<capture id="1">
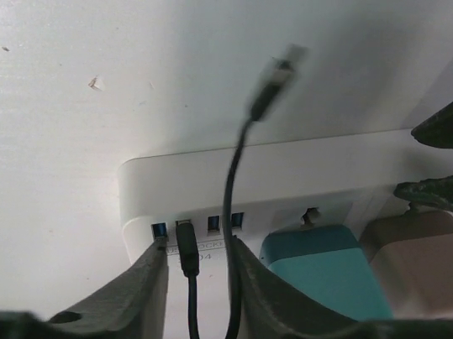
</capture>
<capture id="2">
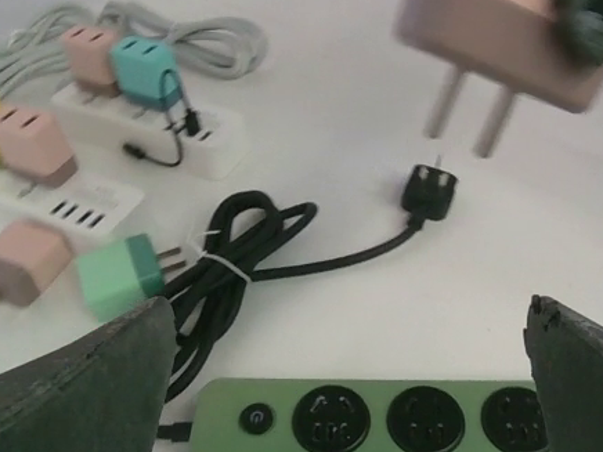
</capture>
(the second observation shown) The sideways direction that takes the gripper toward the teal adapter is left.
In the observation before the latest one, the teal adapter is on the right.
